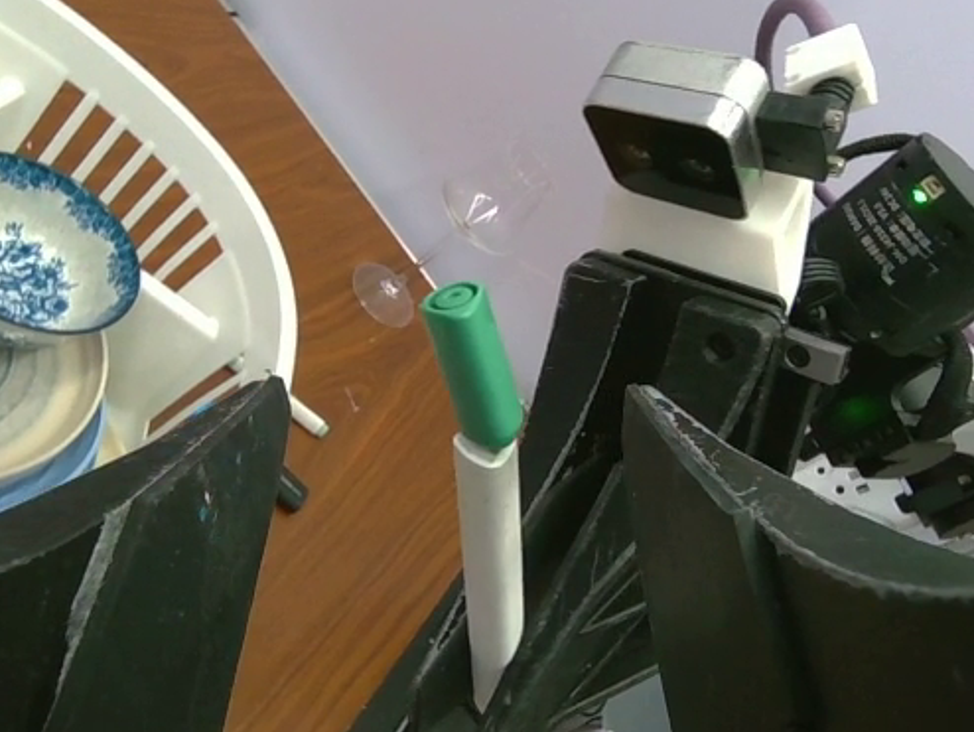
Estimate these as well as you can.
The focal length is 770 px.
To line the gripper up with the small patterned bowl seen at (x=18, y=255), it needs to move 10.5 in to the left.
Only counting the approach direction, the small patterned bowl seen at (x=18, y=255) is forward of the fingertip plane by 8.8 in.
Straight-line range from the fingertips to the small green pen cap seen at (x=456, y=312): 1.2 in.
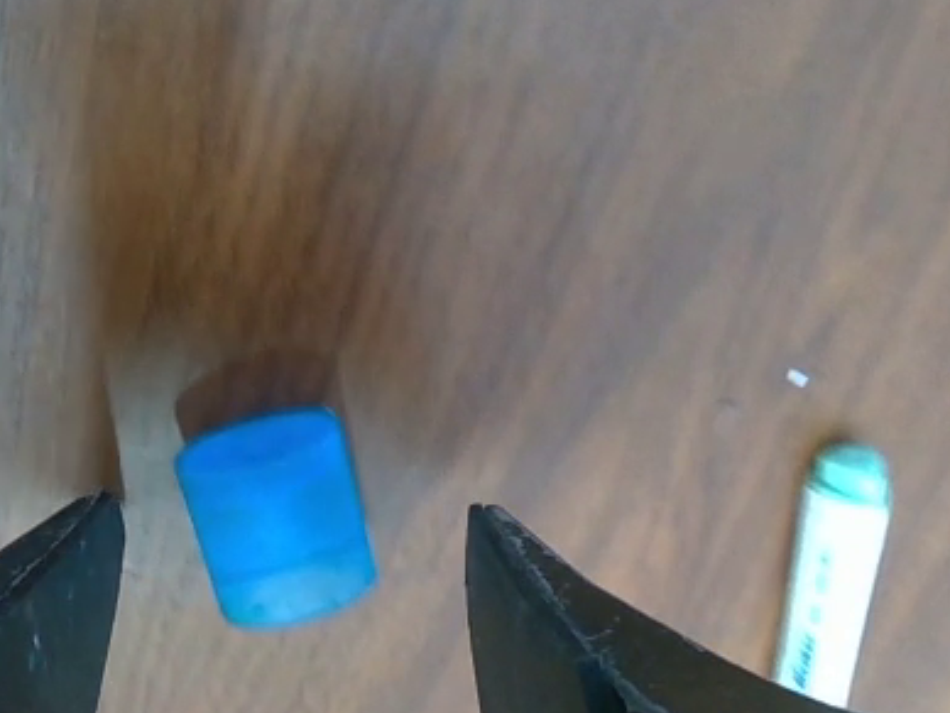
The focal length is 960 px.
To line the gripper up with the marker seen at (x=845, y=508), it needs to move 4.0 in to the right.
Only counting the approach direction, the marker seen at (x=845, y=508) is forward of the fingertip plane by 0.6 in.
